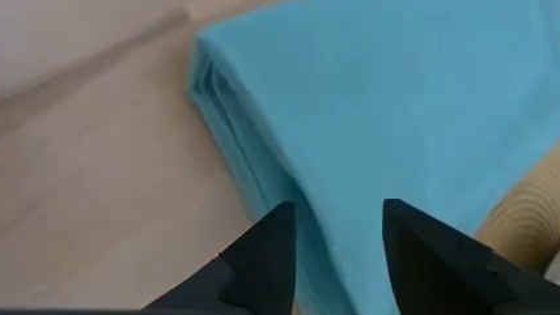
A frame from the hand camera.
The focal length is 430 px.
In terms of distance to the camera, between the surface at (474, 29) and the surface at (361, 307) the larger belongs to the surface at (474, 29).
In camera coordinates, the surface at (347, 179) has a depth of 15.3 centimeters.
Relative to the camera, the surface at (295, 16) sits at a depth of 14.2 centimeters.
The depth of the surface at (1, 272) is 10.2 centimeters.
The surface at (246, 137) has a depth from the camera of 13.4 centimeters.
